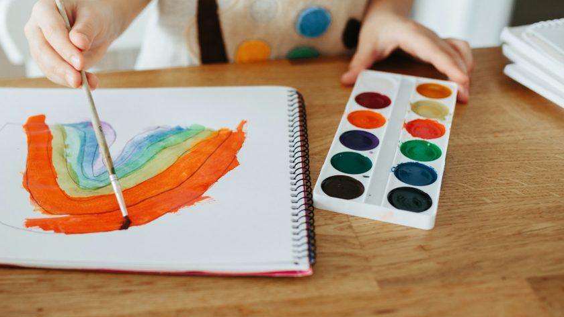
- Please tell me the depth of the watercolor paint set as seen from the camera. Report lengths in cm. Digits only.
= 70.2
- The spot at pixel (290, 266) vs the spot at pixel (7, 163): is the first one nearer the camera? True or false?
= True
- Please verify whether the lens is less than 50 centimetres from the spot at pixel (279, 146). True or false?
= False
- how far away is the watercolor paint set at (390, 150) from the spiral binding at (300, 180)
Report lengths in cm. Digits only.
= 8.0
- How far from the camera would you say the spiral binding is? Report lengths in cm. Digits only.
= 66.7
